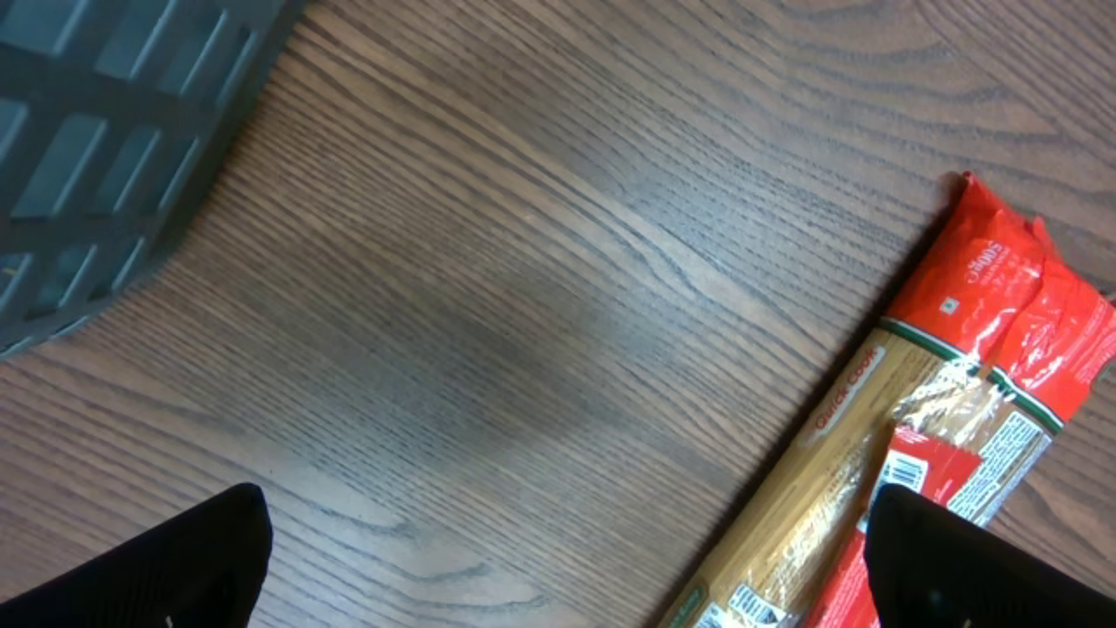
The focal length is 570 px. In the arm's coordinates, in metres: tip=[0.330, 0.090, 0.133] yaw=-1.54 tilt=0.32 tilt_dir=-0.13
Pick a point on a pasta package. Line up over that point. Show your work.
Pasta package: pixel (979, 360)
Going straight down, the gripper lands at: (539, 350)
Offset right in the picture ≈ 0.163 m
Offset up in the picture ≈ 0.004 m
Picture right, in the arm's axes = (cos(yaw), sin(yaw)) = (cos(-1.54), sin(-1.54)) = (0.031, -1.000)
Picture up, in the arm's axes = (-sin(yaw), cos(yaw)) = (1.000, 0.031)
Move = offset right × picture right + offset up × picture up = 0.163 × (0.031, -1.000) + 0.004 × (1.000, 0.031) = (0.009, -0.163) m
Target = tip + move = (0.330, 0.090) + (0.009, -0.163) = (0.339, -0.073) m
Length of the move = √(0.009² + (-0.163)²) = 0.163 m
Lined up to begin with (within 0.02 m)? 0.163 ≥ 0.02, so no
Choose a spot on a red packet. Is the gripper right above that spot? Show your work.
Red packet: pixel (928, 464)
Going straight down, the gripper lands at: (539, 350)
Offset right in the picture ≈ 0.143 m
Offset up in the picture ≈ -0.033 m
Picture right, in the arm's axes = (cos(yaw), sin(yaw)) = (cos(-1.54), sin(-1.54)) = (0.031, -1.000)
Picture up, in the arm's axes = (-sin(yaw), cos(yaw)) = (1.000, 0.031)
Move = offset right × picture right + offset up × picture up = 0.143 × (0.031, -1.000) + (-0.033) × (1.000, 0.031) = (-0.029, -0.144) m
Target = tip + move = (0.330, 0.090) + (-0.029, -0.144) = (0.301, -0.054) m
Length of the move = √((-0.029)² + (-0.144)²) = 0.147 m
Lined up (within 0.02 m)? 0.147 ≥ 0.02, so no
